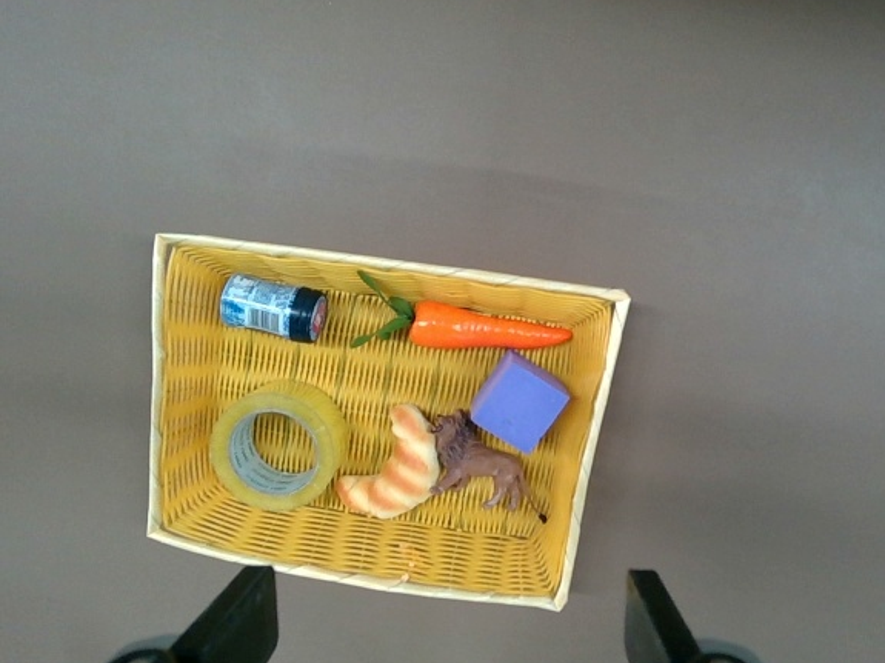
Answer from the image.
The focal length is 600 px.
**After a left-right flip of the picture, where would the carrot near (x=439, y=325) sit relative to the tape near (x=271, y=488): right or left?
1) left
2) right**
1

**Suppose the tape near (x=271, y=488) moved straight down the image without any sideways drift. Would it end up in the right half of the frame?
1) yes
2) no**
2

**Suppose a grasp at the current spot misses the croissant near (x=388, y=494). Seen from the camera, which side of the empty grasp is the croissant near (x=388, y=494) on, left or right?
1) right
2) left**
2

